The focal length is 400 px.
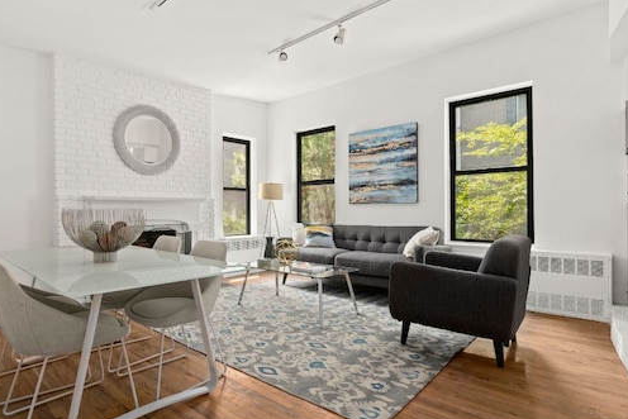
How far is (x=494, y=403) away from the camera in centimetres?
221

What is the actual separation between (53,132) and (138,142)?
988 millimetres

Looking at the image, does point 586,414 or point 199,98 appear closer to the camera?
point 586,414

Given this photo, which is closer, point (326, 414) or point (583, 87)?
point (326, 414)

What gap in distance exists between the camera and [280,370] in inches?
101

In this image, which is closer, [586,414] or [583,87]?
[586,414]

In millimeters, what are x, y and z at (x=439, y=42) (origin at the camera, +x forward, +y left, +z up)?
(4518, -1370, 1836)

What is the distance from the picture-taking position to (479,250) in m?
4.48

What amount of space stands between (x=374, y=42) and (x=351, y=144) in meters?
1.56

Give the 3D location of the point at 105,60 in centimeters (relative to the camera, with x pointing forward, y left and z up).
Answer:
(455, 244, 175)

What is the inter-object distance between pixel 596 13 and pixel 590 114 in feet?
2.98

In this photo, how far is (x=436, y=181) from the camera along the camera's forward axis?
16.1 feet

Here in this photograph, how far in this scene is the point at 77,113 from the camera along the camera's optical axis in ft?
14.7

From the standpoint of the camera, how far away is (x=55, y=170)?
14.1 ft

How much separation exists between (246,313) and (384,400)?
191 cm

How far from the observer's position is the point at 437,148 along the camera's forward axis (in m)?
4.91

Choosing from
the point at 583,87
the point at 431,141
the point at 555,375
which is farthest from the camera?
the point at 431,141

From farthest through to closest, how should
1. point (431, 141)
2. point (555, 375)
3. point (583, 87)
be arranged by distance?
point (431, 141) > point (583, 87) > point (555, 375)

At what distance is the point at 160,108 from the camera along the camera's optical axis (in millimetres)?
5290

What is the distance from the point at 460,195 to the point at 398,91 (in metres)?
1.53

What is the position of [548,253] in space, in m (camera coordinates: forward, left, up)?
(4.03, -2.24, -0.42)

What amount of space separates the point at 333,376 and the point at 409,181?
3172mm

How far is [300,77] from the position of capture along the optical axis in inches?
221
